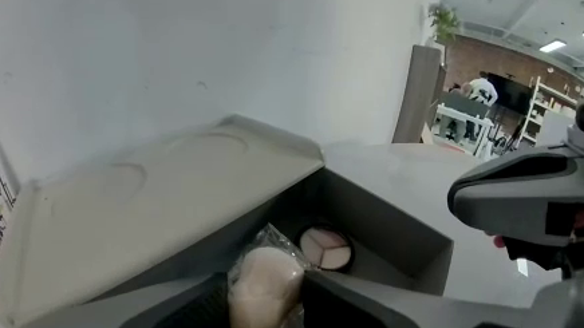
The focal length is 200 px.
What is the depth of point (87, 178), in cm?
14.0
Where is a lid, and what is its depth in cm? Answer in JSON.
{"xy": [86, 230], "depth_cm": 9.7}
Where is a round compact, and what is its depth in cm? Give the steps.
Position in the image: (327, 248)
Edges: (301, 234), (352, 263)
Span in pixels = √((352 - 301)² + (263 - 234)²) = 59 px
Physical span ≈ 4.6 cm
Distance from the camera = focal length × physical span / span in pixels = 200 × 4.6 / 59 = 15.6 cm
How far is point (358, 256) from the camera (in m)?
0.16
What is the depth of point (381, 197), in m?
0.14
